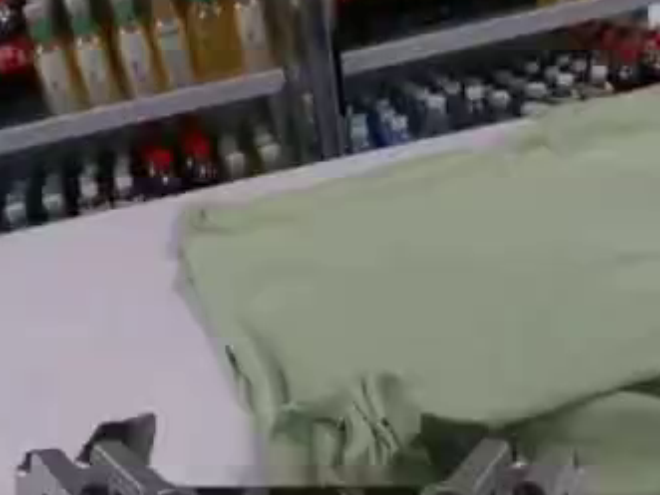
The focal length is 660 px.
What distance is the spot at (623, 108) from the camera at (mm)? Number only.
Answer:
571
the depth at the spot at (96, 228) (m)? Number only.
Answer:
0.51
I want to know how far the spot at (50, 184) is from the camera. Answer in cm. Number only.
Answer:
127
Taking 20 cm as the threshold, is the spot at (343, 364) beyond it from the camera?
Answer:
Yes
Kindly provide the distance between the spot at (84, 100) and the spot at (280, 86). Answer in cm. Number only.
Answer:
36
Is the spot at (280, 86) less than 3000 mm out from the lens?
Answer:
Yes
